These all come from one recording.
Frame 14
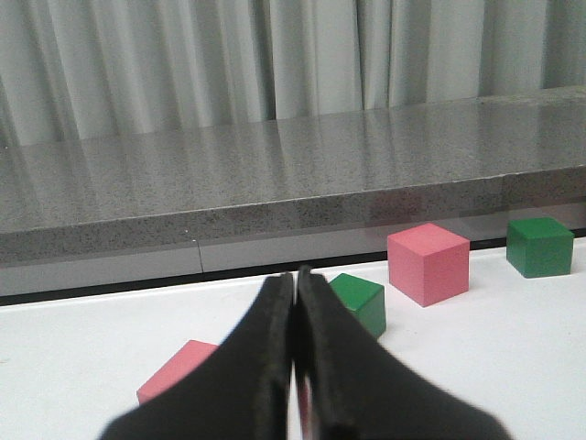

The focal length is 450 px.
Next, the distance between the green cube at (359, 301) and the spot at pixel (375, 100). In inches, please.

32.5 inches

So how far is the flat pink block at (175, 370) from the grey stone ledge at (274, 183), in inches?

12.5 inches

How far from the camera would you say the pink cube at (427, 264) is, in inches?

17.8 inches

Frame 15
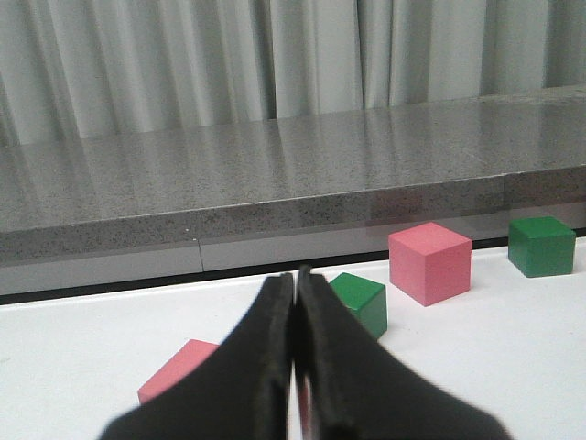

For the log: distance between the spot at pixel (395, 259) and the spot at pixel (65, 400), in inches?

13.5 inches

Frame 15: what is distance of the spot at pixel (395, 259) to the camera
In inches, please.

19.4 inches

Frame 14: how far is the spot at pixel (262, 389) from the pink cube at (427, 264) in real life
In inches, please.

16.2 inches

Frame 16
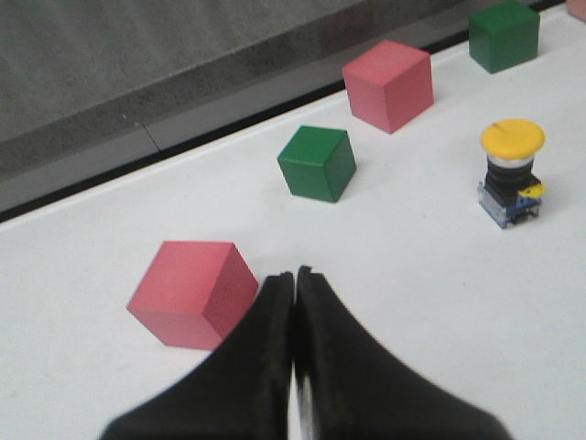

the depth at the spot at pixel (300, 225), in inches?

15.7 inches

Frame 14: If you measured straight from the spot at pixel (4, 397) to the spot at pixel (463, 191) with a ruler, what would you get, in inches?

20.4 inches

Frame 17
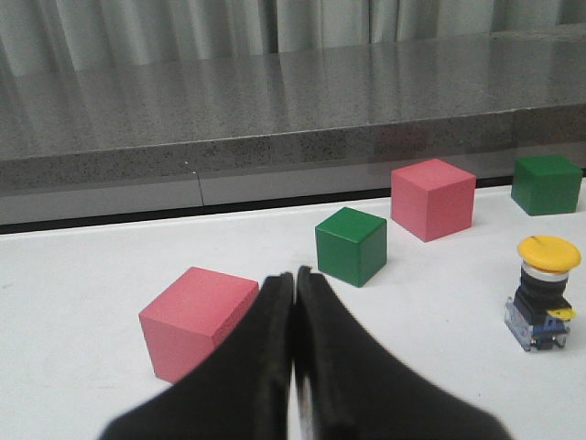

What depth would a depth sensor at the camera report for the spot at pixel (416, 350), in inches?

13.2 inches

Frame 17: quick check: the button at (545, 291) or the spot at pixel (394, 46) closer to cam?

The button at (545, 291)

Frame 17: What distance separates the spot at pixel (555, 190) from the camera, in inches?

18.7 inches

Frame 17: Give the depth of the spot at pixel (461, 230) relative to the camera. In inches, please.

18.7 inches

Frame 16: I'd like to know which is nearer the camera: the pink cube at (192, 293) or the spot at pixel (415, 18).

The pink cube at (192, 293)

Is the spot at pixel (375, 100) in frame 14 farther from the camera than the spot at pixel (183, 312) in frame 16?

Yes

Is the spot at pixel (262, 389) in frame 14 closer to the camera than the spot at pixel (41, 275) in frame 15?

Yes

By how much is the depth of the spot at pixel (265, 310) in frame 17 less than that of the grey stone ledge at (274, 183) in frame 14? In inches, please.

19.8 inches

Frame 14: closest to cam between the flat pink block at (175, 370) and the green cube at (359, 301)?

The flat pink block

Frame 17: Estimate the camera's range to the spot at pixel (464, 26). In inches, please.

43.7 inches

